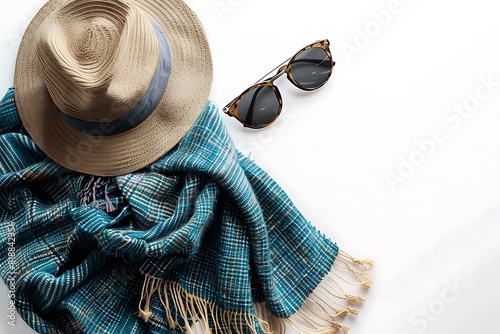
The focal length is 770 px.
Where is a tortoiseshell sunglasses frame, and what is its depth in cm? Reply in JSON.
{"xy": [270, 80], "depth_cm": 91.2}
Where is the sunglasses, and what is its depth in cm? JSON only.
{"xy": [269, 94], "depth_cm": 90.8}
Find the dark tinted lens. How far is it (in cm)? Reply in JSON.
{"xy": [259, 107], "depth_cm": 90.6}
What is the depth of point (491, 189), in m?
0.896
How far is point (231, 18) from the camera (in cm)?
93.3
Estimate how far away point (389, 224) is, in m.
0.895
